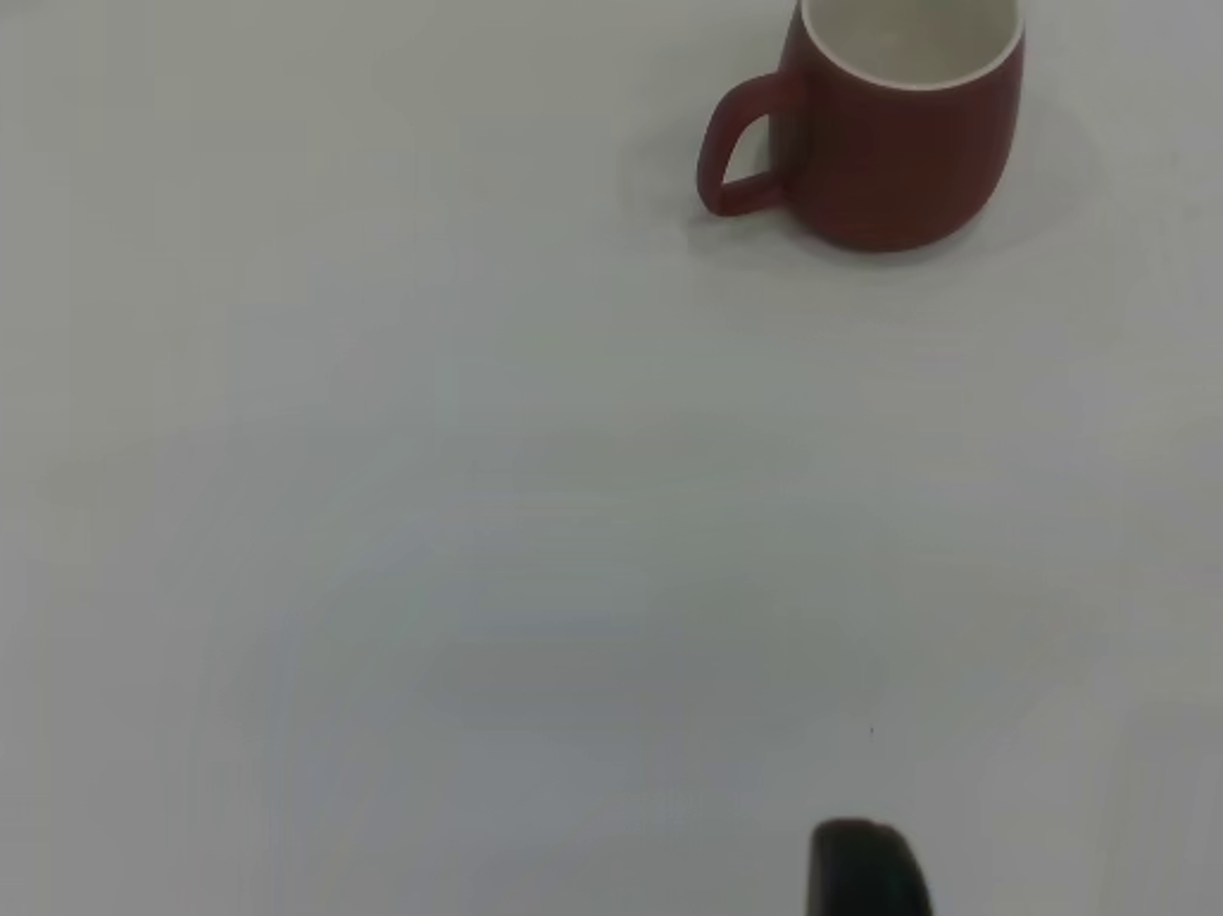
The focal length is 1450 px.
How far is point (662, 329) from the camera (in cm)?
56.4
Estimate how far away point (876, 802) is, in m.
0.479
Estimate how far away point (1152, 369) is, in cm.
55.1
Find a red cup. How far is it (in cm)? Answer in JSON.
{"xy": [888, 101], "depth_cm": 50.3}
